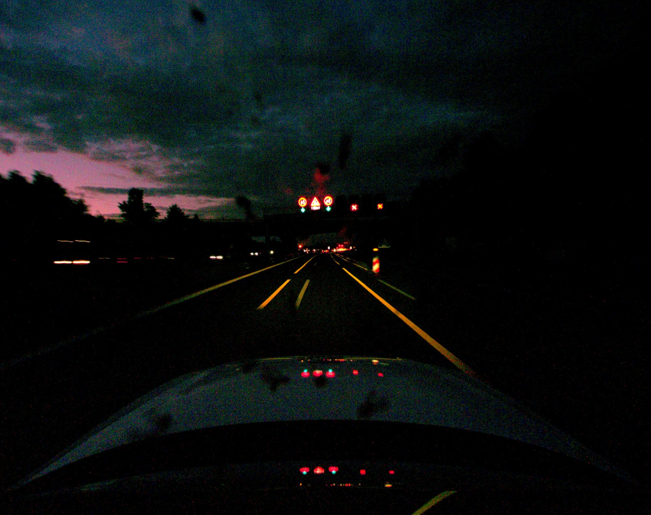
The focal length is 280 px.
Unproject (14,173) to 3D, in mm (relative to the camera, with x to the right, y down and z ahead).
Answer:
(-44417, -11743, 38722)

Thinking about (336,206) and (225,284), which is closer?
(225,284)

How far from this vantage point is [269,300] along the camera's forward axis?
28.2ft

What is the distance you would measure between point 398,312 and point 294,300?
3.17m

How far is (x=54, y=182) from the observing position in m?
42.2

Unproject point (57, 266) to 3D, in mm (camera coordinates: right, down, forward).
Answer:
(-29829, 1063, 30699)

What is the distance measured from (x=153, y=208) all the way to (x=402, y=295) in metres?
76.4

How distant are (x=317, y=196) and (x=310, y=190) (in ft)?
4.39

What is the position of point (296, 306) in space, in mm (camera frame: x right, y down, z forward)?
(-779, 1307, 7714)

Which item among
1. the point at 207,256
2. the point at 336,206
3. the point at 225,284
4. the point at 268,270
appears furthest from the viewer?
the point at 207,256

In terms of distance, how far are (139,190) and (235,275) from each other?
6833 centimetres

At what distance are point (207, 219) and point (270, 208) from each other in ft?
78.7

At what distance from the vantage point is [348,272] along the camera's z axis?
18.8 m

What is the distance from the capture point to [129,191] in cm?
6872

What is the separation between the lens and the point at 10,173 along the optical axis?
37.9m

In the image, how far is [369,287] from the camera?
11.5 m

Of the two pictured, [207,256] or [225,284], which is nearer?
[225,284]

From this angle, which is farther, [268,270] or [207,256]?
[207,256]

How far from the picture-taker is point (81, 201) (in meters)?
43.2

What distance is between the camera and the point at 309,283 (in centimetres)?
1297

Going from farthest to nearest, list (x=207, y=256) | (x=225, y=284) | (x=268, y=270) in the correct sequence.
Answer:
(x=207, y=256) > (x=268, y=270) > (x=225, y=284)

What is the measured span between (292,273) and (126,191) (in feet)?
232

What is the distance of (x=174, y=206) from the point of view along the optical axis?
246 feet
